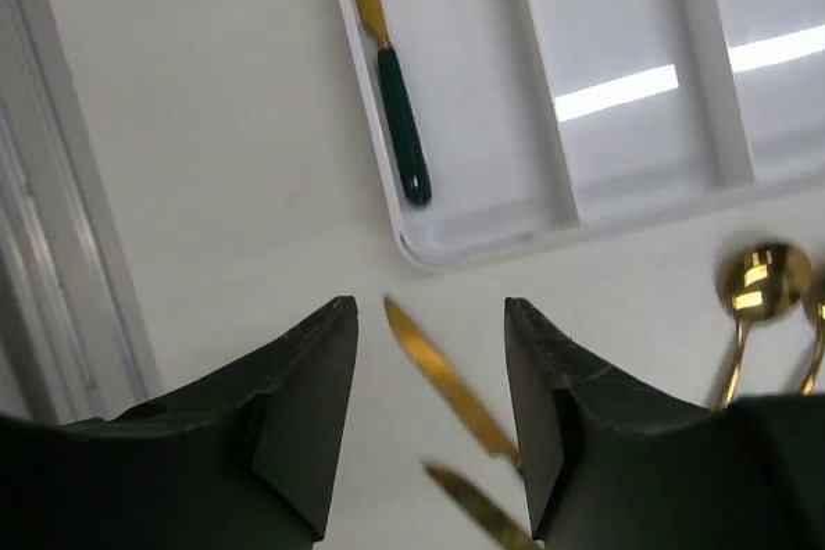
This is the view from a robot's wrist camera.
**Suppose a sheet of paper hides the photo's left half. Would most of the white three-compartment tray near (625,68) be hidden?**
No.

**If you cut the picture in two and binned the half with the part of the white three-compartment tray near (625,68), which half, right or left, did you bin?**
Right.

